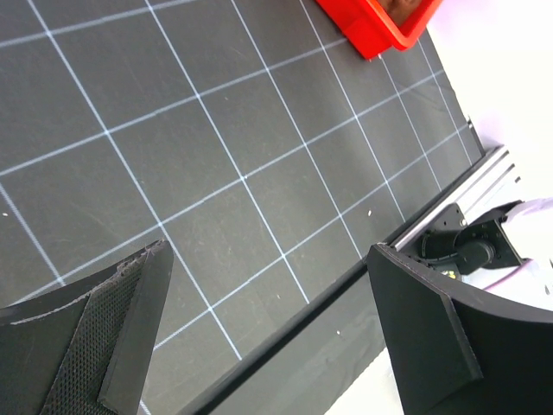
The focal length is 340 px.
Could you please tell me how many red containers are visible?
One red container.
How far is it from point (406, 280) over to the black mat at (215, 129) (mm)? Digits only.
334
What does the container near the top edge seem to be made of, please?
It seems to be made of plastic.
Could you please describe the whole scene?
A dark grey surface marked with a grid of pale lines fills much of the view, with part of a red container at the top. Two dark gripper fingers reach in from the bottom corners. On the right, a metal rail and a black fitting run along the edge of the surface, with a bright white area beyond.
